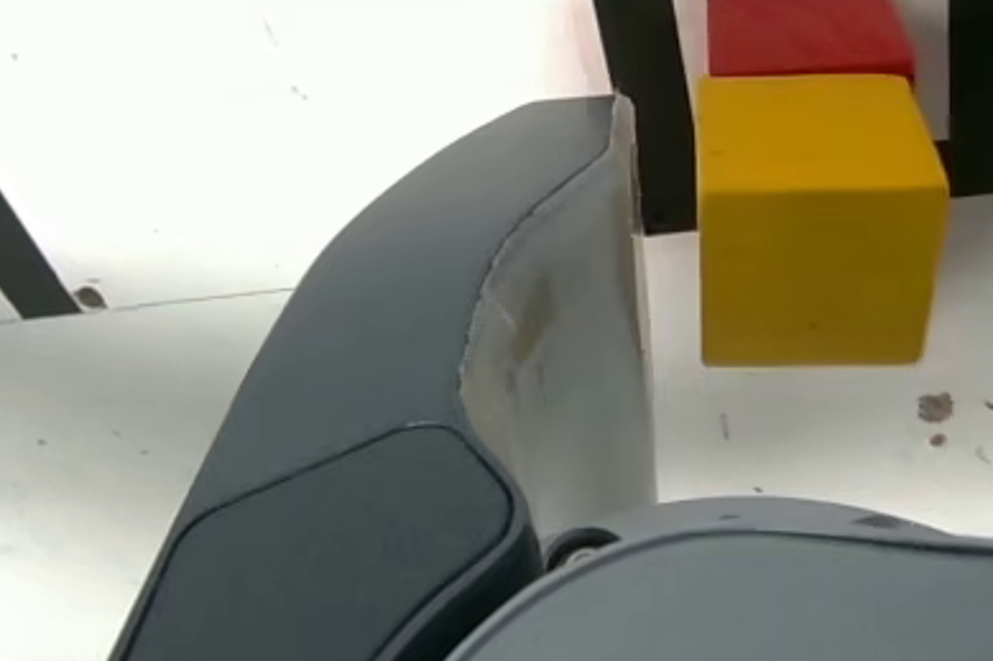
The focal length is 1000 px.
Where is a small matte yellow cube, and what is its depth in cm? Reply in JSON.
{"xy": [823, 197], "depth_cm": 16.1}
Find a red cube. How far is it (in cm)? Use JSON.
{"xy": [823, 29], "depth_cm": 20.6}
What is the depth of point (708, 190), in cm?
16.2
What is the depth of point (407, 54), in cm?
23.8
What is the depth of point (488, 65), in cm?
23.9
